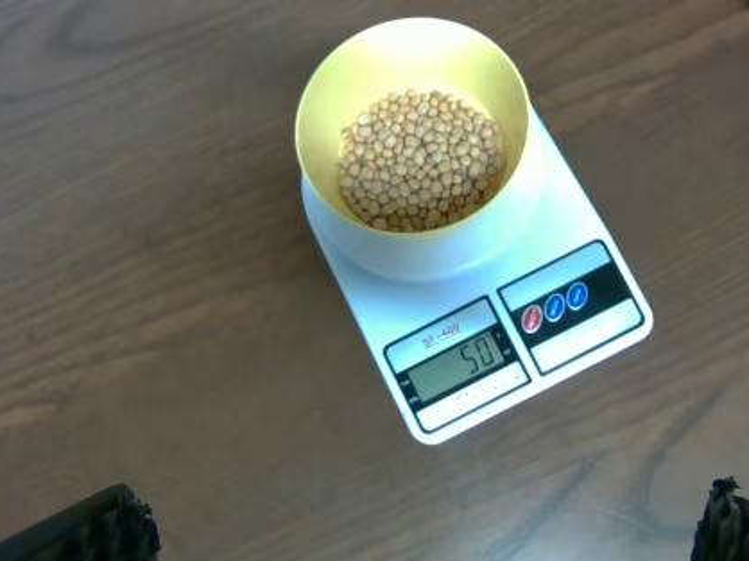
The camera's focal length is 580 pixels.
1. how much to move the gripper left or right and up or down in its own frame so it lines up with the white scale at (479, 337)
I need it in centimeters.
2.9 centimetres to the right, then 8.0 centimetres down
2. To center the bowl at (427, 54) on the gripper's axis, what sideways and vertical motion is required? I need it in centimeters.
0.1 centimetres to the left, then 6.5 centimetres up
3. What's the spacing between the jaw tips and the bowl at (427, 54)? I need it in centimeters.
Roughly 28.4 centimetres
